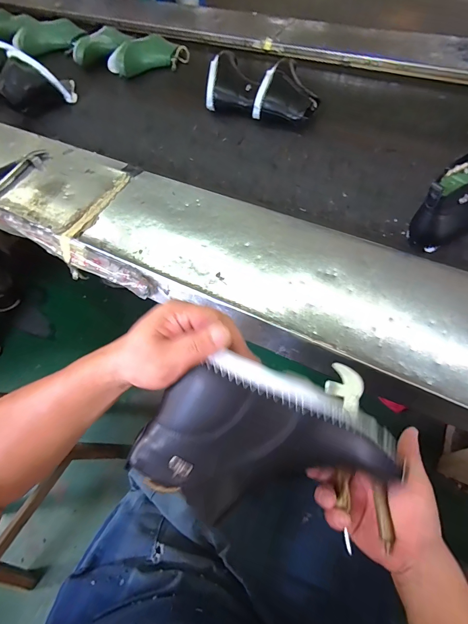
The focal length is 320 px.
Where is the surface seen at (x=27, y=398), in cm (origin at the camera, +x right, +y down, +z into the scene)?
(-19.6, 8.3, 30.5)

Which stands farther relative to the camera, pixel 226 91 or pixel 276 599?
pixel 226 91

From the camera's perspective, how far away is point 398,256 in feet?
1.725

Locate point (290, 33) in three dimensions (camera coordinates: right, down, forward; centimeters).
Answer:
(18.2, -89.6, 102.9)

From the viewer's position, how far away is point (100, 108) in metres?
0.941

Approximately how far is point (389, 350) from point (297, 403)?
251mm

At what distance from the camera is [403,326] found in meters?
0.468

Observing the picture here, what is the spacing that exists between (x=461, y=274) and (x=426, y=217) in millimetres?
117

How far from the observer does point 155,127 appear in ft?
2.809

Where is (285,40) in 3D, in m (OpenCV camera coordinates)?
(0.165, -0.877, 1.031)

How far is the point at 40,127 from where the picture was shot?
0.909m

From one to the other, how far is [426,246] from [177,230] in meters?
0.461

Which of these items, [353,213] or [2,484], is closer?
[2,484]

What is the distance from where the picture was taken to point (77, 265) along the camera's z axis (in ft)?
2.079

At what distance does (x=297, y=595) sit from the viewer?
1.522 feet

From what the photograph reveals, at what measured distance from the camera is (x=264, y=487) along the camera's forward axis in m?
0.560

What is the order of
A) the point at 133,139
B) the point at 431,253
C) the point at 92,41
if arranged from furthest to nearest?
1. the point at 92,41
2. the point at 133,139
3. the point at 431,253

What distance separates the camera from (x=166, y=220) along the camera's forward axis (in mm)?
628

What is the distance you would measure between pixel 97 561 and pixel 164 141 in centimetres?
87.3

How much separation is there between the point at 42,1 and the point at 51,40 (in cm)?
43.4

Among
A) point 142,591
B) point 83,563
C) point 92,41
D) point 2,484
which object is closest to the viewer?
point 2,484

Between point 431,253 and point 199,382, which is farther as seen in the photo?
point 431,253

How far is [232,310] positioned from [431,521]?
0.340 metres
